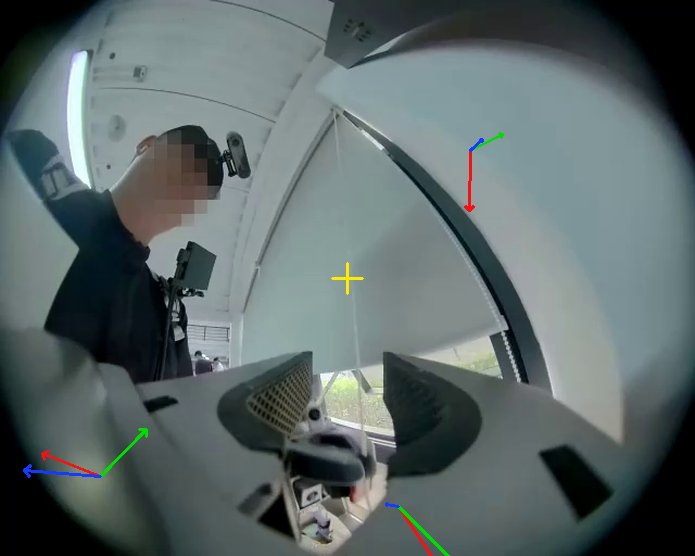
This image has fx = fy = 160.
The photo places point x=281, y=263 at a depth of 112.0 cm.
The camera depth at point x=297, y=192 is 110.1 cm.
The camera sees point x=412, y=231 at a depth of 36.3 cm.
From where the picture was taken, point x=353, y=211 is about 55.1 cm away.
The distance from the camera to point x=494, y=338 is 21.1 cm.
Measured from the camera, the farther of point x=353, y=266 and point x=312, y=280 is point x=312, y=280.
